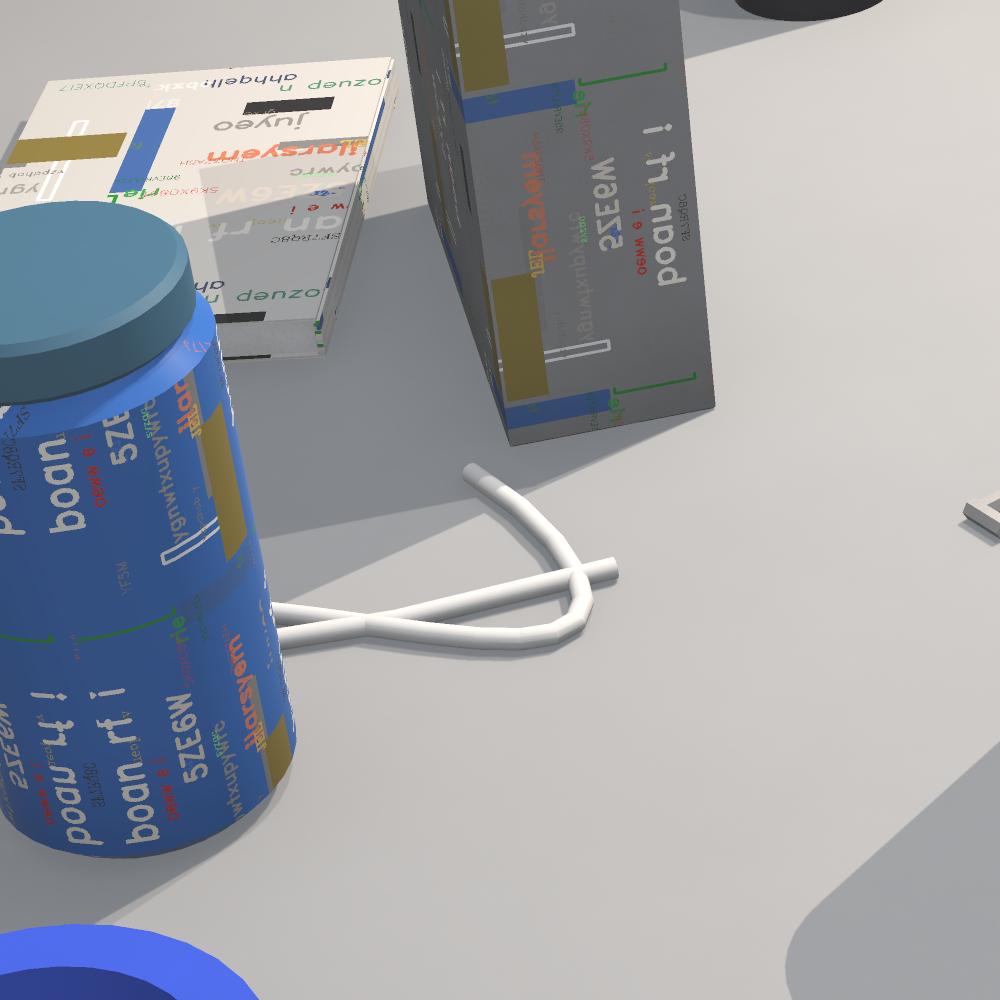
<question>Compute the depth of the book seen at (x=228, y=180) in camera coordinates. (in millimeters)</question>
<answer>948 mm.</answer>
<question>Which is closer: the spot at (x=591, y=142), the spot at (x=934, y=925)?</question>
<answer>The spot at (x=934, y=925).</answer>
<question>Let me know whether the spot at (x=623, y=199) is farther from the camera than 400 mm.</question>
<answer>Yes.</answer>
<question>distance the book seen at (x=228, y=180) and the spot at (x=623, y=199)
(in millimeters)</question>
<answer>210 mm.</answer>
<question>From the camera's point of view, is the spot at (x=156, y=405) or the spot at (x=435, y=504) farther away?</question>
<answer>The spot at (x=435, y=504).</answer>
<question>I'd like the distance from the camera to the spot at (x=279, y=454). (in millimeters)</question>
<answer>827 mm.</answer>
